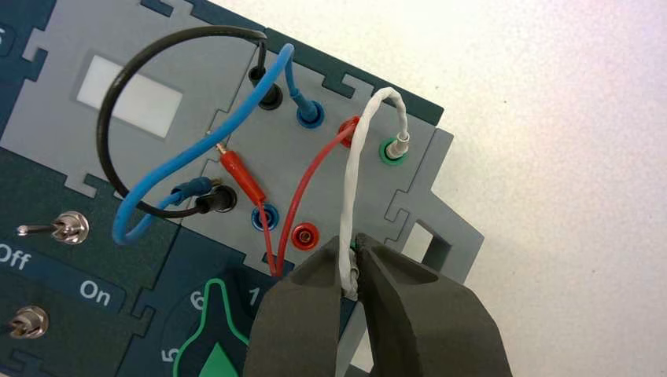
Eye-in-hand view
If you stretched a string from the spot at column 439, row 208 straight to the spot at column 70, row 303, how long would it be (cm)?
19.6cm
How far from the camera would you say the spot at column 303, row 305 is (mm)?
77mm
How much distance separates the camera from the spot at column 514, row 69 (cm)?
25.3cm
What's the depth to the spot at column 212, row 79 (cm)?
16.7cm
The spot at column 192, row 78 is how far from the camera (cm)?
16.7cm
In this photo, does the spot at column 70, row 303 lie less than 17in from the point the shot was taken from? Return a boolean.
True
